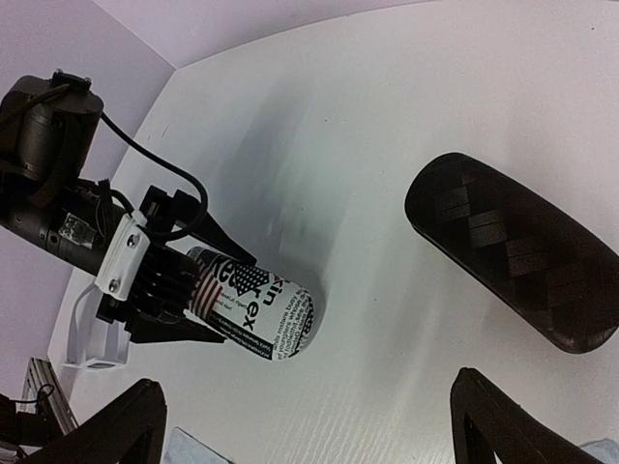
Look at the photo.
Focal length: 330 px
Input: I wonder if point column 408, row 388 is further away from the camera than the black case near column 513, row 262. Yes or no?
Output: yes
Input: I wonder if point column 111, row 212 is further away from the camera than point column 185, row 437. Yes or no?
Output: no
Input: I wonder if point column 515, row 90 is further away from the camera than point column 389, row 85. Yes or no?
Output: no
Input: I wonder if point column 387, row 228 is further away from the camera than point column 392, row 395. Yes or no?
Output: yes
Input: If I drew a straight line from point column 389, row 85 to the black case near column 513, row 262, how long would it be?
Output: Approximately 21.6 cm.
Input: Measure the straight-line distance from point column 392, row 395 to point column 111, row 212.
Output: I get 22.9 cm.
